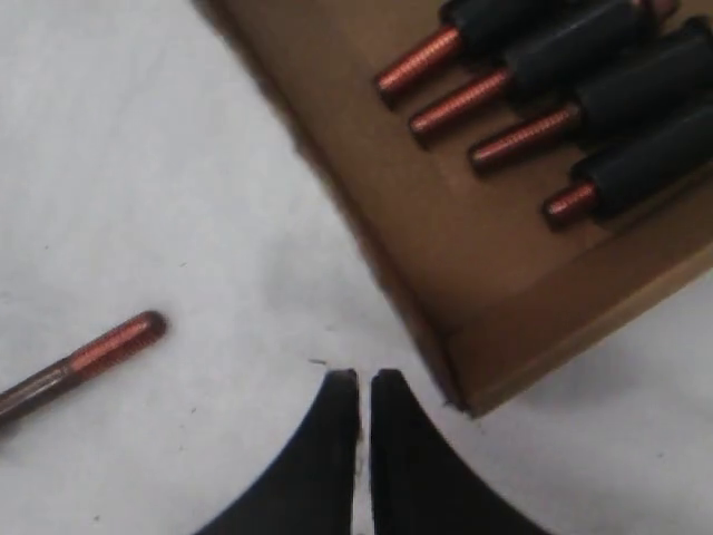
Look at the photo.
Judging by eye, point (345, 215) is 15.7 centimeters from the camera.
Point (612, 468) has a depth from the camera of 15.6 centimeters.
The z-distance from the camera to point (139, 108) is 15.5 centimeters.
Point (364, 172) is at a depth of 16.0 centimeters.
